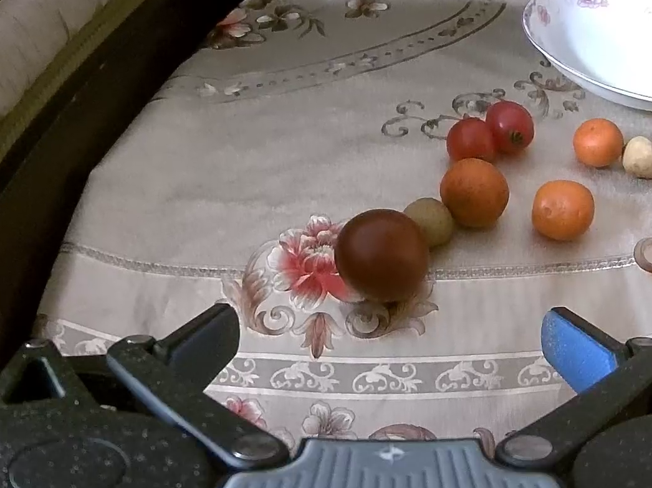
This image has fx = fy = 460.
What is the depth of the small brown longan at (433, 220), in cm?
20.8
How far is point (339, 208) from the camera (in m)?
0.240
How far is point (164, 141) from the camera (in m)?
0.268
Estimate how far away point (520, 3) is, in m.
0.377
